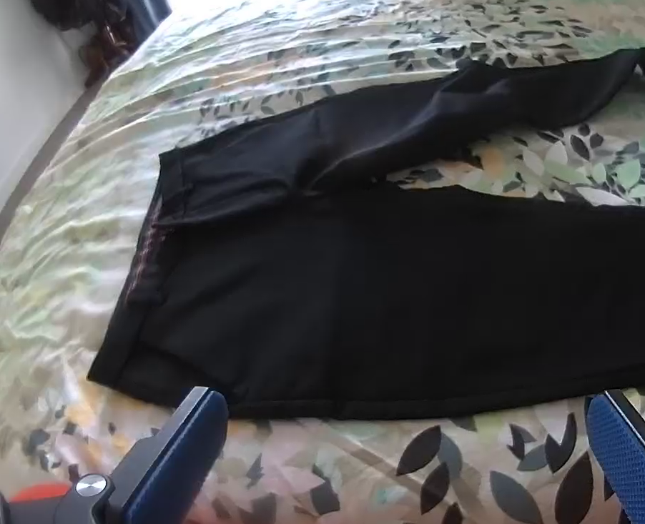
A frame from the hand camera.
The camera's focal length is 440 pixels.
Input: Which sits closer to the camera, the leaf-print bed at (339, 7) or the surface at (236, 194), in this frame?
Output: the surface at (236, 194)
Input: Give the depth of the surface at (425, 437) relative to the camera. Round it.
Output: 0.28 m
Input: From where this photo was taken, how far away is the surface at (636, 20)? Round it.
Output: 0.61 m
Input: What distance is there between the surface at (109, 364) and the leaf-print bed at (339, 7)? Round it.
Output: 0.83 m
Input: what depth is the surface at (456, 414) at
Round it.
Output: 0.28 m
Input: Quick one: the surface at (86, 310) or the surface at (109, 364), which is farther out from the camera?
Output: the surface at (86, 310)
